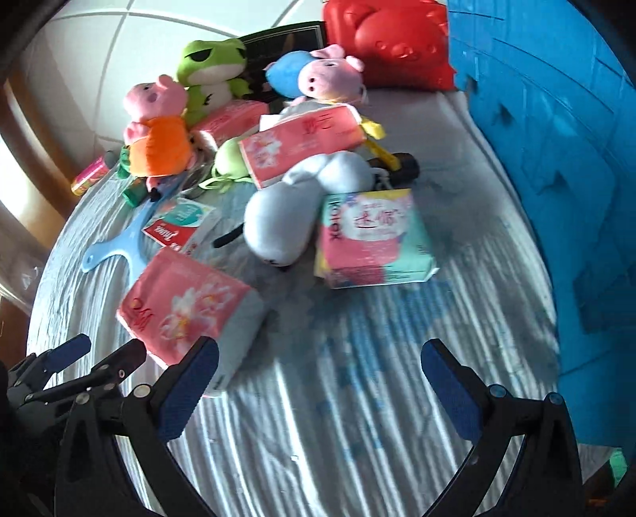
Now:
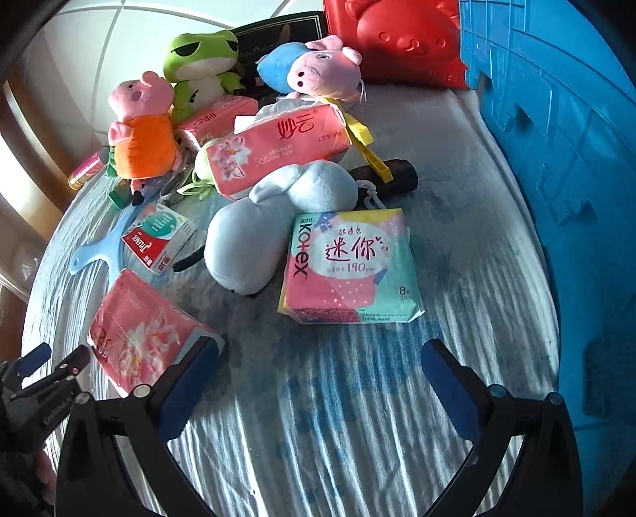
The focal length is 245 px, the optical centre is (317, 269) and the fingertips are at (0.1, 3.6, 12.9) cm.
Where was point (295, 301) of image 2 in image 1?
[333, 262]
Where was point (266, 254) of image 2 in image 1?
[301, 228]
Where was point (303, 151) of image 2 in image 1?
[326, 144]
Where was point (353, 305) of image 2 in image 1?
[382, 261]
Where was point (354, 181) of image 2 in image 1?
[371, 168]
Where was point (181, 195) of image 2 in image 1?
[202, 189]
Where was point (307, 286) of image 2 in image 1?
[342, 249]
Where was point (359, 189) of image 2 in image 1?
[375, 174]
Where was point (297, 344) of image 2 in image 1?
[330, 308]
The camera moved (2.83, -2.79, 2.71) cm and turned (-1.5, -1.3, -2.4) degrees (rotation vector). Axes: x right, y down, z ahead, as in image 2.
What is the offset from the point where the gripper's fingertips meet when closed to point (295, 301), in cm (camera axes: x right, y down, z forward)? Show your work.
Match in image 1: (333, 262)
Lens distortion: small
With the camera's turn undone = (333, 262) rotated by (1.5, 1.3, 2.4) degrees = (339, 256)
Parallax in y = 256 - 301 = -45 px
Pixels from centre = 256 - 269 = -13 px
Depth = (focal length * move down - pixels from centre * move ahead) / parallax = (245 * (-2.79) - (-13) * 2.71) / (-45) = (-683.55 - (-35.23)) / (-45) = -648.32 / (-45) = 14.4 cm
Right of the camera = (x - centre x) * depth / focal length = (295 - 317) * 14.4 / 245 = -1.3 cm
Down from the camera = (y - centre y) * depth / focal length = (301 - 269) * 14.4 / 245 = 1.9 cm
Offset = (right, down, depth) - fingertips = (-1.3, 1.9, 14.4) - (0.1, 3.6, 12.9) = (-1.4, -1.7, 1.5) cm
Would the fingertips close on that exact spot? no
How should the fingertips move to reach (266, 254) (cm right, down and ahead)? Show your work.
Match in image 1: (301, 228)
Lens distortion: small
With the camera's turn undone = (301, 228) rotated by (1.5, 1.3, 2.4) degrees = (308, 221)
Parallax in x = 308 - 266 = 42 px
Pixels from centre = 308 - 317 = -9 px
Depth = (focal length * move right - pixels from centre * move ahead) / parallax = (245 * 2.83 - (-9) * 2.71) / 42 = (693.35 - (-24.39)) / 42 = 717.74 / 42 = 17.1 cm
Right of the camera = (x - centre x) * depth / focal length = (266 - 317) * 17.1 / 245 = -3.6 cm
Down from the camera = (y - centre y) * depth / focal length = (254 - 269) * 17.1 / 245 = -1.0 cm
Offset = (right, down, depth) - fingertips = (-3.6, -1.0, 17.1) - (0.1, 3.6, 12.9) = (-3.7, -4.6, 4.2) cm
Would the fingertips close on that exact spot? no
